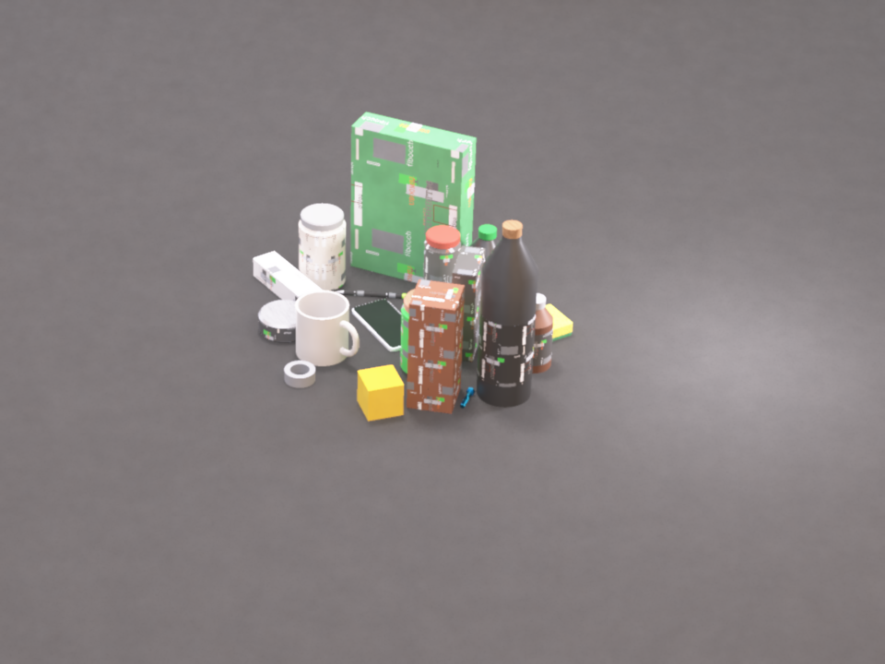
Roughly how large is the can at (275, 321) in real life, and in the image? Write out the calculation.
True size ≈ 6.1 cm
Edges: (258, 321), (295, 321)
Apparent size = 295 - 258 = 37 px
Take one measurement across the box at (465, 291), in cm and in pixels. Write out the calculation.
True size ≈ 16.9 cm
Edges: (461, 349), (469, 246)
Apparent size = √((469 - 461)² + (349 - 246)²) = 103 px
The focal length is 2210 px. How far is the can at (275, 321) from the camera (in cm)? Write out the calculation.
Distance = focal length · true size / apparent size = 2210 · 6.1 / 37 = 364.4 cm
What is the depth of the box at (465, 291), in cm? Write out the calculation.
Distance = focal length · true size / apparent size = 2210 · 16.9 / 103 = 362.6 cm
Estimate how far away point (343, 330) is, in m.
3.582
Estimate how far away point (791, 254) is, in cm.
393.3
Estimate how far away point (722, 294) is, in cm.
381.5
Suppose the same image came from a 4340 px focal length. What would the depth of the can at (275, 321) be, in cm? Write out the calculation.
Distance = focal length · true size / apparent size = 4340 · 6.1 / 37 = 715.5 cm
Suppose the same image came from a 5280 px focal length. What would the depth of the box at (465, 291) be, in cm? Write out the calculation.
Distance = focal length · true size / apparent size = 5280 · 16.9 / 103 = 866.3 cm
